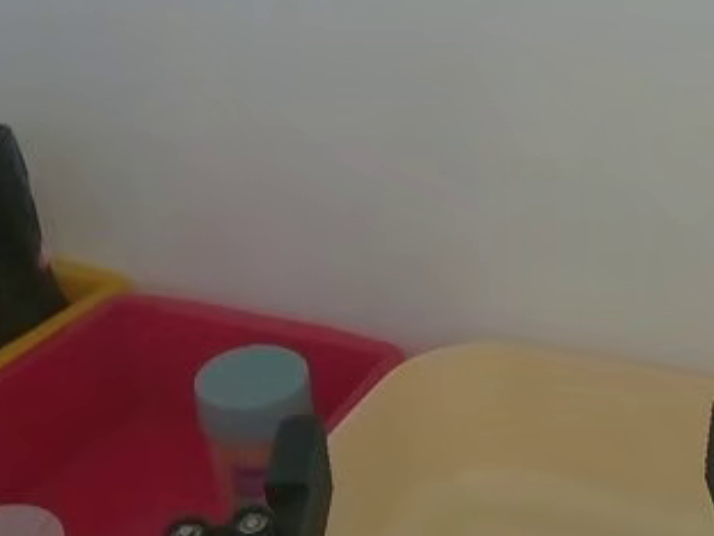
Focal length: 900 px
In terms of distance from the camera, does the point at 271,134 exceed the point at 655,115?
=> yes
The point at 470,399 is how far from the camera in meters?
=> 0.430 meters
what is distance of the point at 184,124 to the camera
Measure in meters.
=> 0.489 meters
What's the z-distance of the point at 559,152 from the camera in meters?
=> 0.389 meters
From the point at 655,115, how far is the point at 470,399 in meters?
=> 0.160 meters
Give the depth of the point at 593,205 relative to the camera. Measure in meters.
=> 0.391 meters
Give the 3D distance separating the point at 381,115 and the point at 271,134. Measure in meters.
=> 0.066 meters
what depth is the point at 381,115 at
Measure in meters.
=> 0.428 meters
